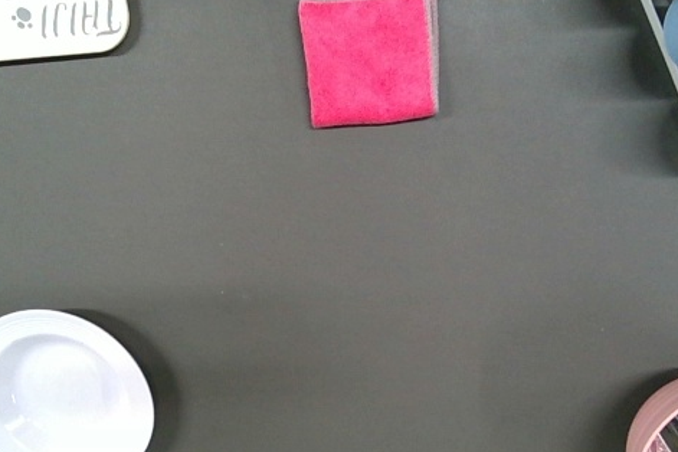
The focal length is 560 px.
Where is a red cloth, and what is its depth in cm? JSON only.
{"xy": [369, 33], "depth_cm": 50.8}
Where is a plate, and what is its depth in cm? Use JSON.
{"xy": [55, 395], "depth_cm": 63.4}
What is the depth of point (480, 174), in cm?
54.8
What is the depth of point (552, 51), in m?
0.512
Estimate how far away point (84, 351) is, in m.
0.611
